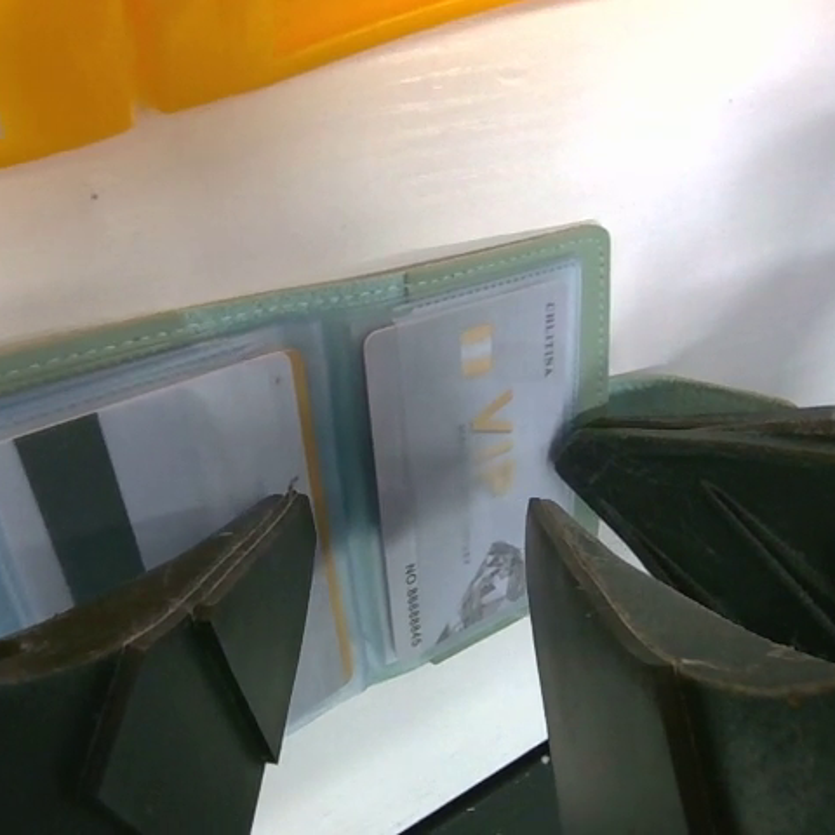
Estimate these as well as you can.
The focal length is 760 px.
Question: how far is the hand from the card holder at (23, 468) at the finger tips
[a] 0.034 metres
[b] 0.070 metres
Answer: [b] 0.070 metres

